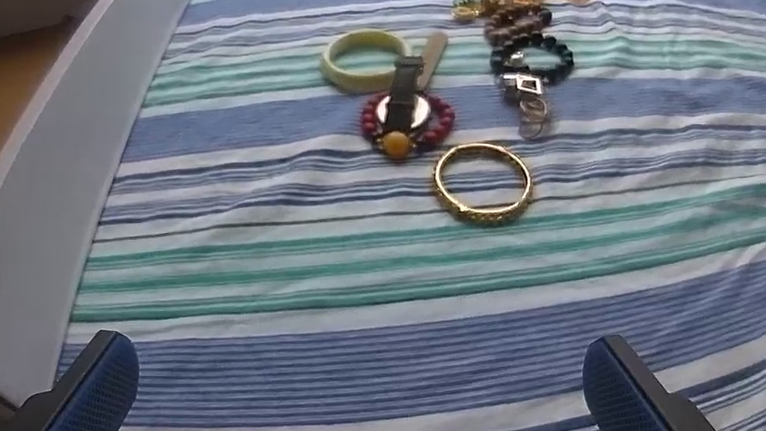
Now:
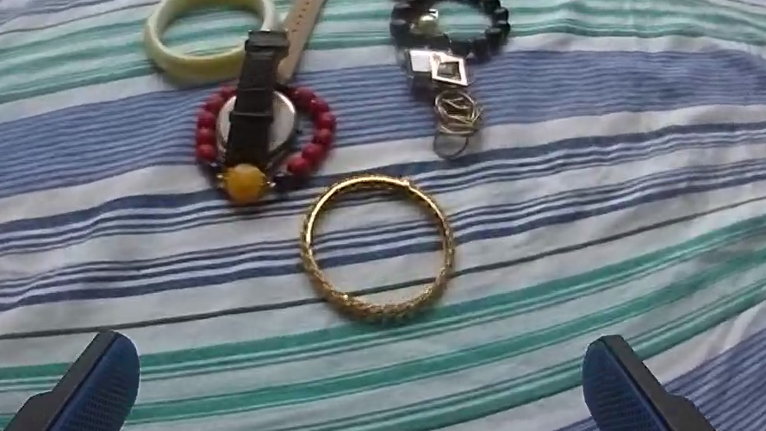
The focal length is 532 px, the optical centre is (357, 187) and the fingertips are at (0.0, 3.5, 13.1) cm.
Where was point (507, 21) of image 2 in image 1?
[571, 59]
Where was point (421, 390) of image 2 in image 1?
[510, 264]
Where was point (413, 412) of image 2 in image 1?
[504, 276]
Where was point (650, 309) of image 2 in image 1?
[672, 232]
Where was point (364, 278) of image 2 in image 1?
[474, 199]
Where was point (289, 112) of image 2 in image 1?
[425, 106]
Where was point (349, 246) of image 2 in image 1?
[463, 182]
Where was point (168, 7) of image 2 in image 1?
[336, 45]
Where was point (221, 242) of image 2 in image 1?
[379, 177]
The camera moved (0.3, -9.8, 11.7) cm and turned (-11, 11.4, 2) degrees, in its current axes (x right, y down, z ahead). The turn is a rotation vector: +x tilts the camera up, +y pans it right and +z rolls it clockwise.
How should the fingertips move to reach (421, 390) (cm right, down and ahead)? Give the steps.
In image 1: (510, 264)
Lens distortion: small
Without the rotation = (510, 264) rotated by (11, -11.4, -2) degrees = (400, 157)
Shift in y = 157 - 390 = -233 px
Pixels from centre = 157 - 187 = -30 px
Depth = (focal length · move down - pixels from centre · move ahead) / shift = (532 · (-9.8) - (-30) · 11.7) / (-233) = (-5213.6 - (-351)) / (-233) = -4862.6 / (-233) = 20.9 cm
Right of the camera ≈ 2.7 cm
Down from the camera ≈ 8.5 cm
From the fingertips = (right, down, depth) - fingertips = (2.7, 8.5, 20.9) - (0.0, 3.5, 13.1) = (2.7, 5.0, 7.8) cm
Between the fingers? no
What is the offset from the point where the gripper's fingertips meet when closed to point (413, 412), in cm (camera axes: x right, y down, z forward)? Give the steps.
In image 1: (504, 276)
Lens distortion: noticeable, but triangulation still works here
Without the rotation = (504, 276) rotated by (11, -11.4, -2) degrees = (394, 168)
Shift in y = 168 - 412 = -244 px
Pixels from centre = 168 - 187 = -19 px
Depth = (focal length · move down - pixels from centre · move ahead) / shift = (532 · (-9.8) - (-19) · 11.7) / (-244) = (-5213.6 - (-222.3)) / (-244) = -4991.3 / (-244) = 20.5 cm
Right of the camera ≈ 2.3 cm
Down from the camera ≈ 9.3 cm
From the fingertips = (right, down, depth) - fingertips = (2.3, 9.3, 20.5) - (0.0, 3.5, 13.1) = (2.3, 5.8, 7.4) cm
Between the fingers? no
